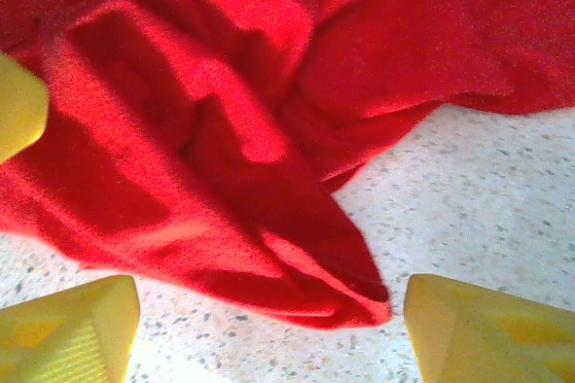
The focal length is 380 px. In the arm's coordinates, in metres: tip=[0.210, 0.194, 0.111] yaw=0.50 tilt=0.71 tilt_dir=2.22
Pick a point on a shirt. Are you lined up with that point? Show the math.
Shirt: pixel (341, 291)
Going straight down, the gripper lands at: (289, 276)
Gap right in the picture ≈ 0.020 m
Gap up in the picture ≈ -0.007 m
Picture right, in the arm's axes = (cos(yaw), sin(yaw)) = (cos(0.50), sin(0.50)) = (0.878, 0.479)
Picture up, in the arm's axes = (-sin(yaw), cos(yaw)) = (-0.479, 0.878)
Move = gap right * picture right + gap up * picture up = 0.020 * (0.878, 0.479) + (-0.007) * (-0.479, 0.878) = (0.021, 0.003) m
Goal = tip + move = (0.210, 0.194) + (0.021, 0.003) = (0.231, 0.197) m
Length of the move = sqrt(0.021^2 + 0.003^2) = 0.021 m
Lined up (within 0.02 m)? 0.021 >= 0.02, so no
